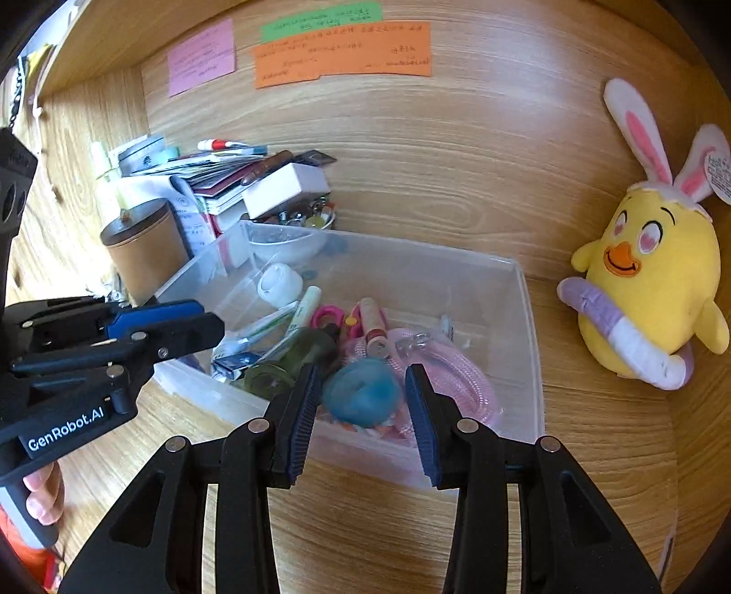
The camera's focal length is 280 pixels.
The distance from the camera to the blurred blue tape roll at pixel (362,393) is 13 centimeters.
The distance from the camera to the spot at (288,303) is 25 centimeters.
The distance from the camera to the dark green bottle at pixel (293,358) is 15 centimeters.
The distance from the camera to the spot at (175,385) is 18 centimeters.
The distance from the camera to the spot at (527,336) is 14 centimeters.
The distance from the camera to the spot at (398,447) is 10 centimeters.
